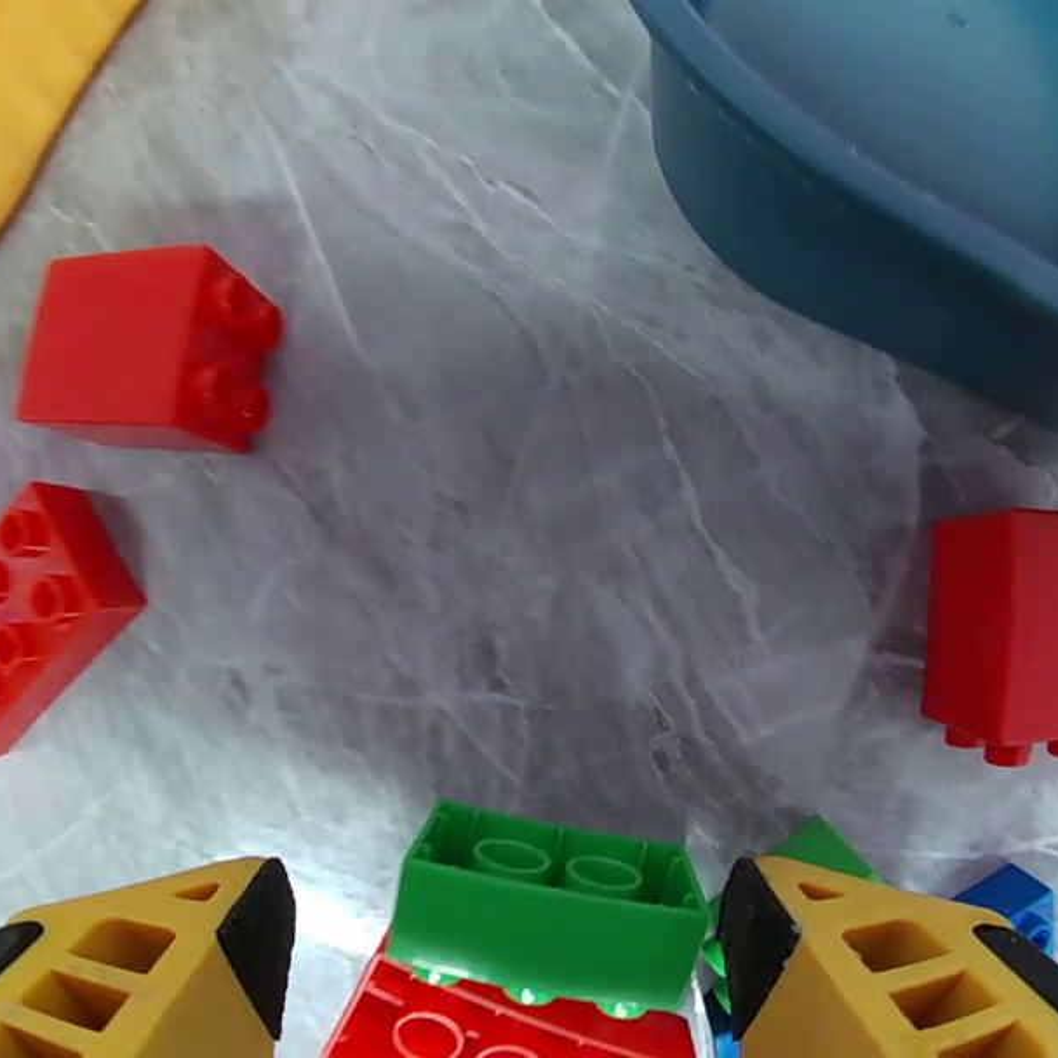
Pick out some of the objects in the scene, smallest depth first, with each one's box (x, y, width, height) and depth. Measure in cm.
green toy brick: [388, 802, 322, 214]; 9.9 cm
red toy brick: [17, 247, 267, 205]; 10.8 cm
red toy brick: [324, 943, 370, 115]; 10.9 cm
blue toy brick: [954, 863, 102, 92]; 10.9 cm

